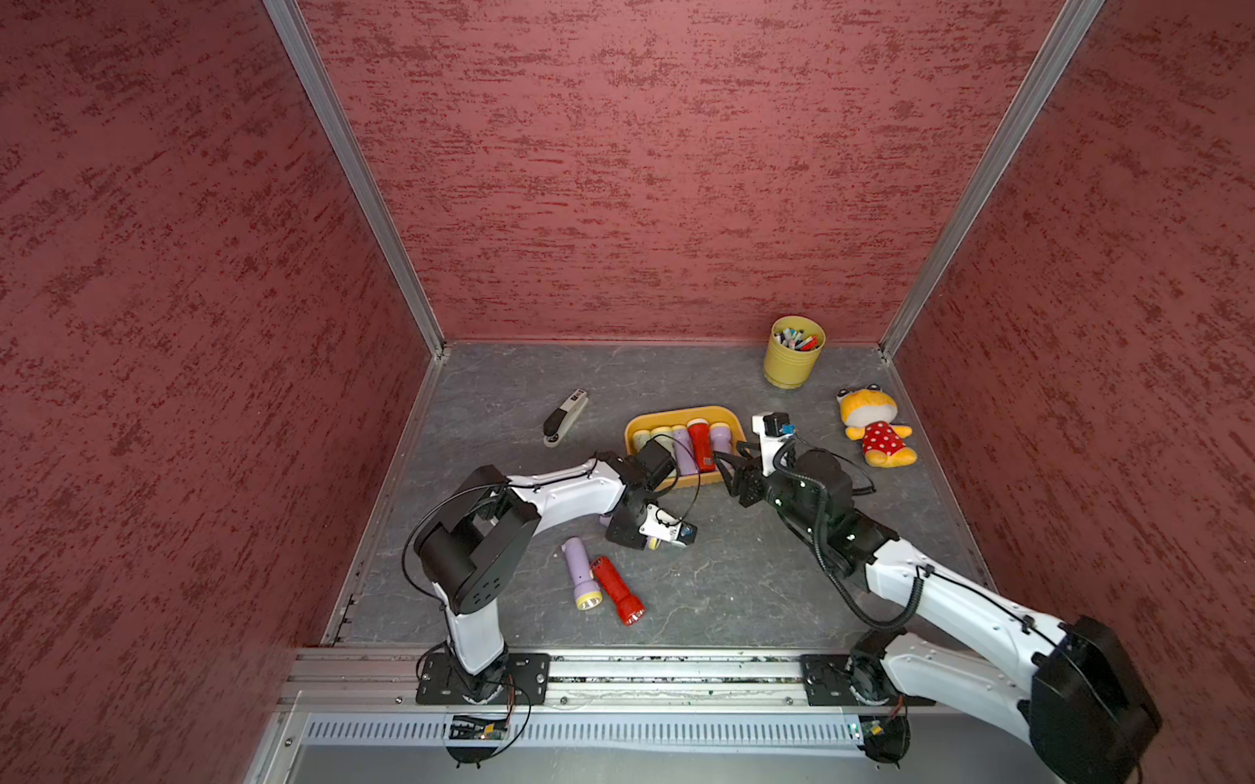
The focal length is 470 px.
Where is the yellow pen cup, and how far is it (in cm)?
(793, 353), 103.2 cm
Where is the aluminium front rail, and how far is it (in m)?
(319, 679), 0.766 m
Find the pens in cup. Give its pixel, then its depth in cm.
(796, 340), 110.2 cm
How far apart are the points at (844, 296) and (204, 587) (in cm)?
128.0
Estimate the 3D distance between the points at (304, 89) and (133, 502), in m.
0.671
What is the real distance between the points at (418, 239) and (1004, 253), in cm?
118.0
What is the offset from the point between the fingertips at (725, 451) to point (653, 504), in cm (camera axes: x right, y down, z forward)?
-12.1, 9.8, 2.7
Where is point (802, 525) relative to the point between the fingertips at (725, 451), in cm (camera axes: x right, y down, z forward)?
8.1, 8.4, -14.9
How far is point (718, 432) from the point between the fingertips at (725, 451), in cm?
21.1
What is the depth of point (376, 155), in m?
0.895
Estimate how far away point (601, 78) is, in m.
0.782
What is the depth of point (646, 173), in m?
0.906
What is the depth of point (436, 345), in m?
1.249
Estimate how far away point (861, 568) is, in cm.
57.5
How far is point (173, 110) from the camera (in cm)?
56.6
